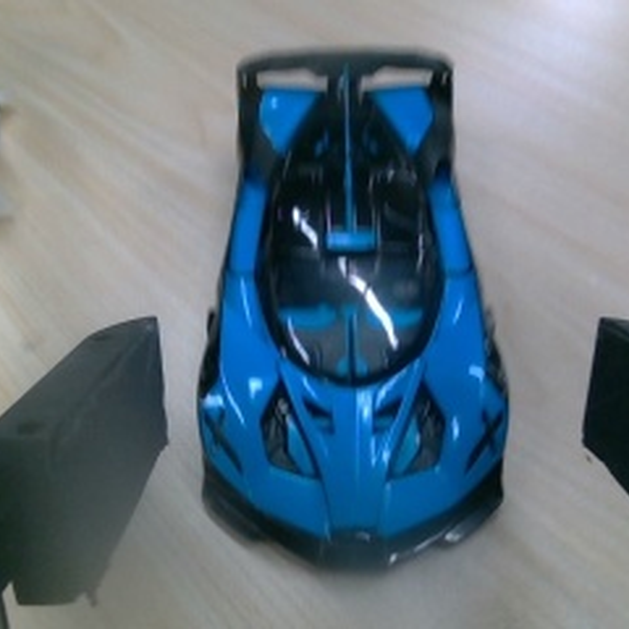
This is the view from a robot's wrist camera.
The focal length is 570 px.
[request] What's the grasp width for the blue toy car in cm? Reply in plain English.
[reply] To fit around the blue toy car, the fingers should spread 6.0 cm.
